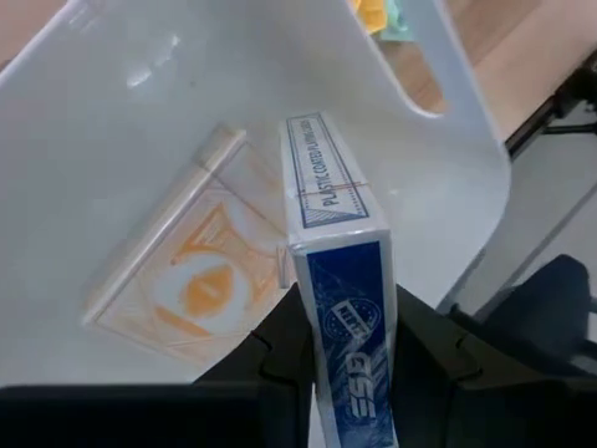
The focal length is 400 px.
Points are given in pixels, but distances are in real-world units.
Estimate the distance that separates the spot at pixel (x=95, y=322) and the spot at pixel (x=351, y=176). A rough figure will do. Roughly 12 cm in a straight line.
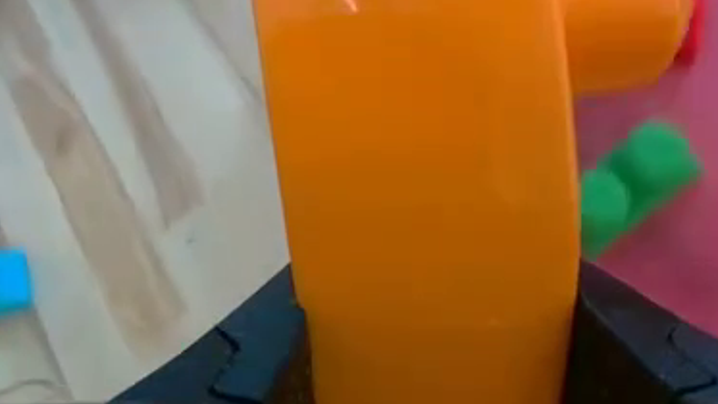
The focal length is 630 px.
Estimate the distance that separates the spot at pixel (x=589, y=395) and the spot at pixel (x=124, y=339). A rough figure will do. Roughly 33 cm in a straight line.
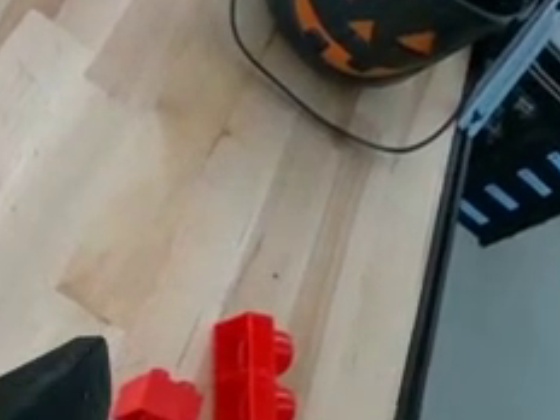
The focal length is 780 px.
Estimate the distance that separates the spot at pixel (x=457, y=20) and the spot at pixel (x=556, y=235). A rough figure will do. Roughly 194 cm in a straight line.
